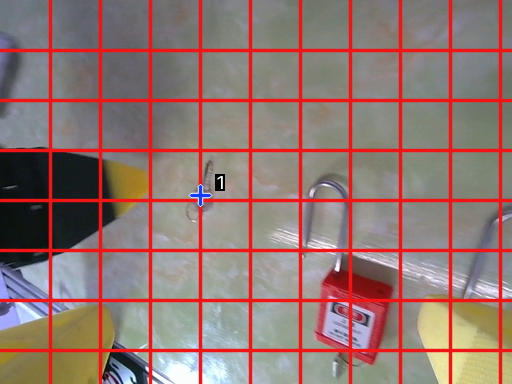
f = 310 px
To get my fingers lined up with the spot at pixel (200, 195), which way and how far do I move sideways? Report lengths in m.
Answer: 0.049 meters left to line up with the spot at pixel (200, 195).
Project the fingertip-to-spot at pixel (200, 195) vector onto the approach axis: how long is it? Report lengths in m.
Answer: Around 0.159 meters to go.
